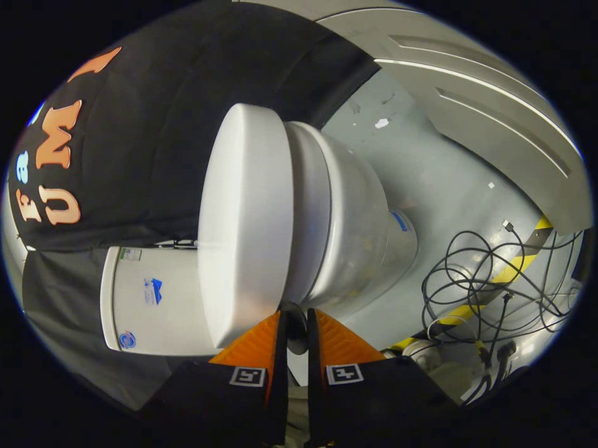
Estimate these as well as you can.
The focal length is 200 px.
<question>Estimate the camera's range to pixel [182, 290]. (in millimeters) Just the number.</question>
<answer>451</answer>
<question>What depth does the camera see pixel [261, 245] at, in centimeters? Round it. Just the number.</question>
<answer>11</answer>
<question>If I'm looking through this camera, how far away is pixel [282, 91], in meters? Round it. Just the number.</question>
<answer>0.61</answer>
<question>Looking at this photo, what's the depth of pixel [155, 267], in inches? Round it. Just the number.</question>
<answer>18</answer>
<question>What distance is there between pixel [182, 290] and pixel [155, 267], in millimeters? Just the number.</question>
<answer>110</answer>
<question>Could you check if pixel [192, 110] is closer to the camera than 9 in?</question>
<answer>no</answer>
